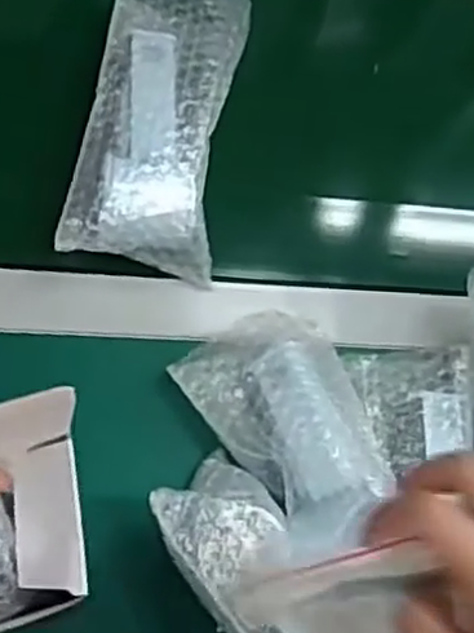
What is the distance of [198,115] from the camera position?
21.78 inches

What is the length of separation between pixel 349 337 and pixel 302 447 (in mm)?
146

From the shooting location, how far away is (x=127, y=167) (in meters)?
0.535

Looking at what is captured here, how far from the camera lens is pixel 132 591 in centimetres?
50.4

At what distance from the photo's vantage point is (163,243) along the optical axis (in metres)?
0.542

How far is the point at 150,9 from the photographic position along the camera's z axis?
1.907ft

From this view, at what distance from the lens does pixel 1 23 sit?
0.872m

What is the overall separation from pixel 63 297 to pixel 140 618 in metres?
0.208

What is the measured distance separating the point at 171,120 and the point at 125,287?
11.0cm

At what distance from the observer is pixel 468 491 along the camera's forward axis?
299 mm

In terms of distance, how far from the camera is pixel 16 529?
0.372 m

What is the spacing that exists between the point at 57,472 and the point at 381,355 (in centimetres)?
27.0

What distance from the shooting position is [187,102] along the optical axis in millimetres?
553

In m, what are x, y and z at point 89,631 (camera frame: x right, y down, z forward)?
(-0.086, 0.185, 0.497)

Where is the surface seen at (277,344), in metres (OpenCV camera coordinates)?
(0.025, 0.018, 0.534)

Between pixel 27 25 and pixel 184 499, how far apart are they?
0.594m

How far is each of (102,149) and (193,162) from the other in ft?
0.183

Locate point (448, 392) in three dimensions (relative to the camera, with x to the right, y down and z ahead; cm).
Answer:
(13.7, 4.9, 54.8)
